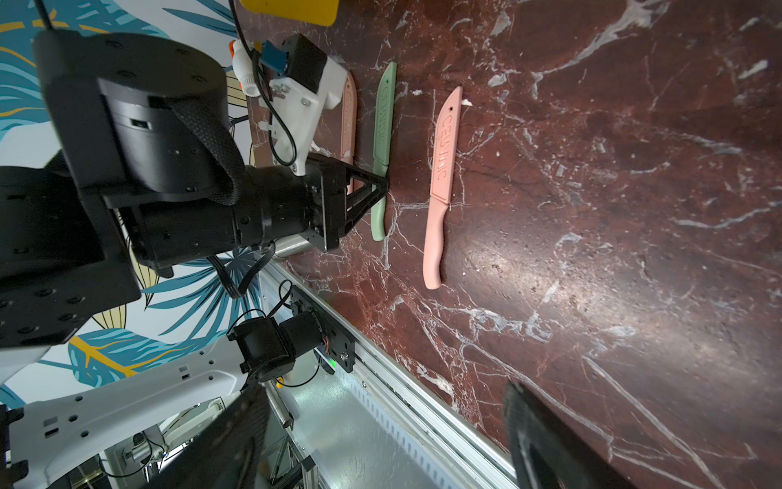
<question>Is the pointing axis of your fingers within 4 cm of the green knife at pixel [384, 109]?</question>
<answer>nope</answer>
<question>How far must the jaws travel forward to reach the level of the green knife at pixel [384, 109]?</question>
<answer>238 mm</answer>
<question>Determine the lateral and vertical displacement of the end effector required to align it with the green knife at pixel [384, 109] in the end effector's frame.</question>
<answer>left: 3 mm and up: 74 mm</answer>
